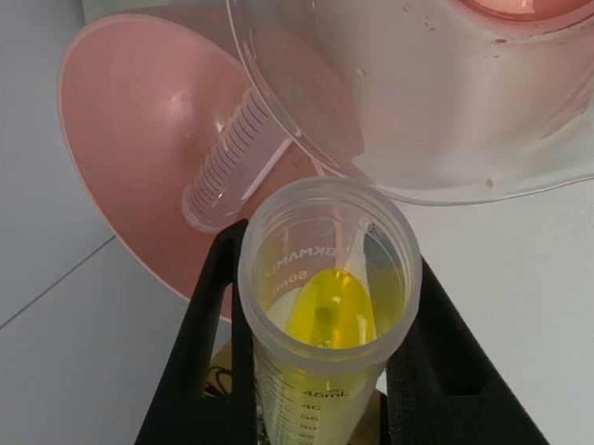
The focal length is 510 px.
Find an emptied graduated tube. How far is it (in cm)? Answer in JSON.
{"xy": [253, 142], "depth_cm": 21.4}
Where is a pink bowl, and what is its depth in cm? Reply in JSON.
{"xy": [150, 81], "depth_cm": 24.0}
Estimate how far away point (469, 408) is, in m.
0.073
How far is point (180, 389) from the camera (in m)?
0.079
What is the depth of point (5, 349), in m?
0.380
